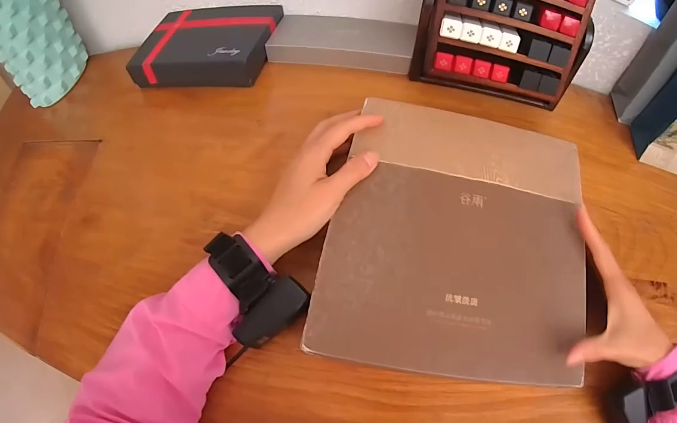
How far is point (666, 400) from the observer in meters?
0.20

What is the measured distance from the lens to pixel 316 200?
30.1 centimetres

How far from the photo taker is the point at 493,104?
1.385 ft

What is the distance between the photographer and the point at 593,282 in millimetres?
262

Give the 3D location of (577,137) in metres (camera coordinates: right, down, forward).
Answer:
(0.295, -0.101, 0.388)

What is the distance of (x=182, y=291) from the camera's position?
268 mm

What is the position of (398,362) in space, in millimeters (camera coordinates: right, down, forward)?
(41, 110, 250)

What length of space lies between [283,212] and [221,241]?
56 millimetres

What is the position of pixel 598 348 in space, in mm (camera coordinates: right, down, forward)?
(199, 107, 220)

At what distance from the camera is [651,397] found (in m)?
0.21

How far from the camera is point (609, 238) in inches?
12.89

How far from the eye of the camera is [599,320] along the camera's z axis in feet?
0.80

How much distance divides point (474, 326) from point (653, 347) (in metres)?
0.17

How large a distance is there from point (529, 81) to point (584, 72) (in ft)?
0.54

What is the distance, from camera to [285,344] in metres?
0.30

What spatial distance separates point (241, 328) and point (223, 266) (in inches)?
2.02
